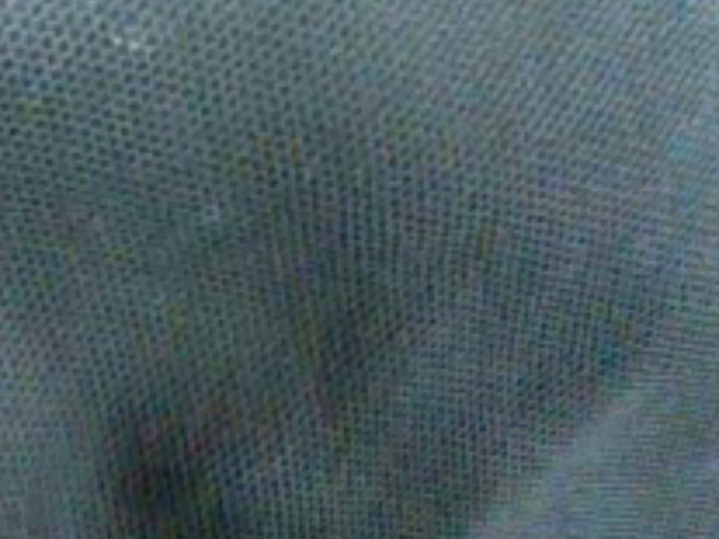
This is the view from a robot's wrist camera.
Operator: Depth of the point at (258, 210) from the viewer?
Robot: 98 mm.
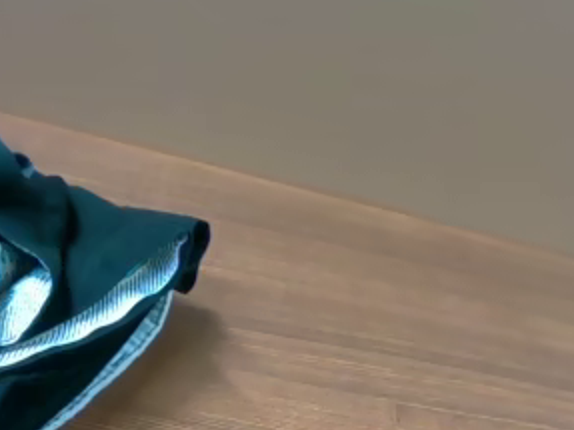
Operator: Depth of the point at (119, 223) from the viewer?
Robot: 352 mm.
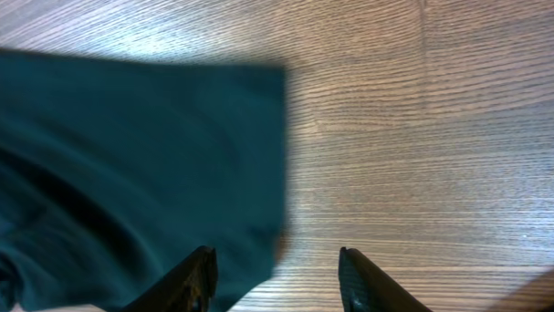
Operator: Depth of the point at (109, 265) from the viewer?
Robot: 322 mm.
